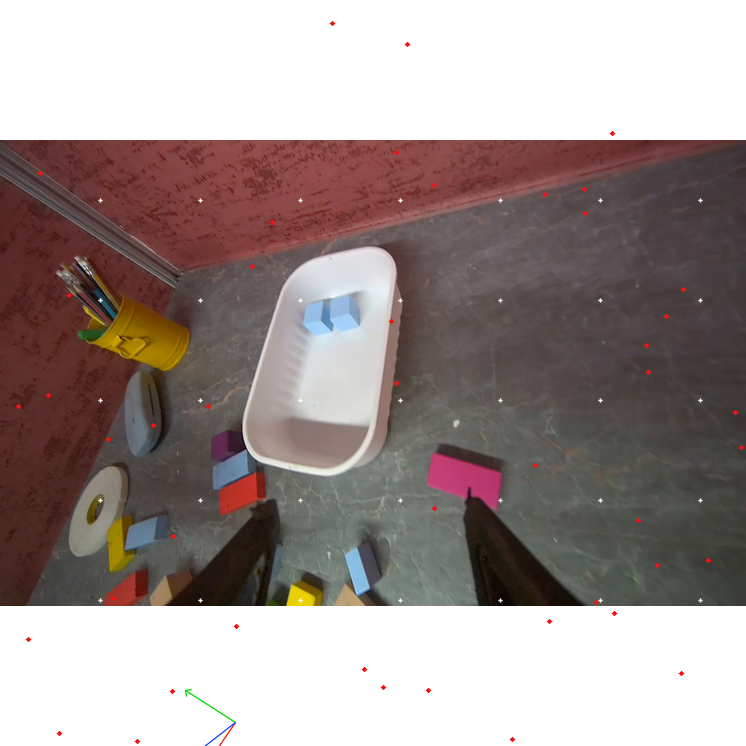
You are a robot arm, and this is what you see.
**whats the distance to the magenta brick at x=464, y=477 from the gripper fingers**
16.8 centimeters

